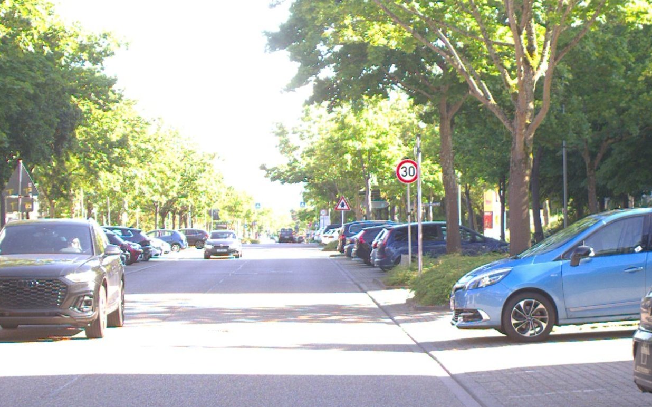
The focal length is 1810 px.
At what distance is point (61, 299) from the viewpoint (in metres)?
24.4

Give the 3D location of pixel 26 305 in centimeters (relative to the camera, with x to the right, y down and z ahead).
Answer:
(-400, 135, 2409)

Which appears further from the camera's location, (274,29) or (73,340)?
(274,29)

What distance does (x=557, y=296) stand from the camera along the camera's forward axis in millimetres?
23034

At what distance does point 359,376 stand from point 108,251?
699cm

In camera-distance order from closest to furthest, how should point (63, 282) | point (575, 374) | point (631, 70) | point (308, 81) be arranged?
point (575, 374), point (63, 282), point (308, 81), point (631, 70)

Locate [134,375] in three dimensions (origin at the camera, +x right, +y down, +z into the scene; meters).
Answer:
(-1.98, 1.76, 18.62)

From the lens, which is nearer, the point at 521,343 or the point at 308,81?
the point at 521,343

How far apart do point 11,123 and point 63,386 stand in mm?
30914

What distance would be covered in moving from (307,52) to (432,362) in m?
25.6

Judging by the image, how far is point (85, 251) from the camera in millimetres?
25472

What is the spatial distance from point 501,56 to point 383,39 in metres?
2.67

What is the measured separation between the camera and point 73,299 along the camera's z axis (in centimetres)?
2430

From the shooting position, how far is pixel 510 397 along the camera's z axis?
16.6 m

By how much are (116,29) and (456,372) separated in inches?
891

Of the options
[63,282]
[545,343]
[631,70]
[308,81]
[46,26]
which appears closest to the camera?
[545,343]

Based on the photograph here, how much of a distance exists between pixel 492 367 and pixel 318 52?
26938 mm

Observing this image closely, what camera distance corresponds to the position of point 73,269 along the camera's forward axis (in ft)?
80.6

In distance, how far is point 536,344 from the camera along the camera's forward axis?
2281 centimetres

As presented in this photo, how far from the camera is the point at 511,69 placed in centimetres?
4068

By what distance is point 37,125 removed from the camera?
5803cm

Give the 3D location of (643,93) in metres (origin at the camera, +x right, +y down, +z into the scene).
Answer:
(8.73, -3.00, 49.82)
